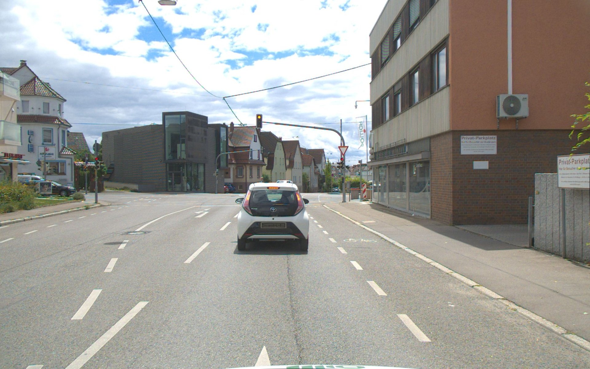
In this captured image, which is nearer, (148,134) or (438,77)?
(438,77)

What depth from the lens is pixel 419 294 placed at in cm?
695

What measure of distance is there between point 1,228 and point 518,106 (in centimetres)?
1768

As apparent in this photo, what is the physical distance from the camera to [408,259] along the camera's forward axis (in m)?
10.2

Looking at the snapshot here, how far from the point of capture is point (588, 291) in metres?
6.88

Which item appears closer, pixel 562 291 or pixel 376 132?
pixel 562 291

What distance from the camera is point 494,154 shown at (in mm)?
16353

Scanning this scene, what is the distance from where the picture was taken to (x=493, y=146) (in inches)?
631

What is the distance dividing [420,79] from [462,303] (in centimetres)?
1568

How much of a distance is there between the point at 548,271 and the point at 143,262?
23.9 ft

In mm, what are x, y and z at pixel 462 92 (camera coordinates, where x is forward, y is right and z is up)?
(16228, 5322, 2764)

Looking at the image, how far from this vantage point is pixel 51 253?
11.0 metres

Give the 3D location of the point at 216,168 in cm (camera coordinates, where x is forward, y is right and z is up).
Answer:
(6822, -1145, 178)

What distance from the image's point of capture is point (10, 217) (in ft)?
68.4

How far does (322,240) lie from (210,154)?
2305 inches

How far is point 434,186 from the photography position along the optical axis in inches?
734

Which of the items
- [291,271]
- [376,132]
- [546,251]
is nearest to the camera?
[291,271]

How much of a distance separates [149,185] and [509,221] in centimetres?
5429

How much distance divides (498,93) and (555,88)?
1.85 m

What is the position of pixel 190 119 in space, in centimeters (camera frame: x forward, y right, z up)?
(6282, -1391, 752)

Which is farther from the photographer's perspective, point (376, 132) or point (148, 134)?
point (148, 134)

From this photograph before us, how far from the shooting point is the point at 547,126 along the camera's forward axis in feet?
53.3

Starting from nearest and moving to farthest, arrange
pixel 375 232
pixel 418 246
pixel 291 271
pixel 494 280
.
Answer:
1. pixel 494 280
2. pixel 291 271
3. pixel 418 246
4. pixel 375 232
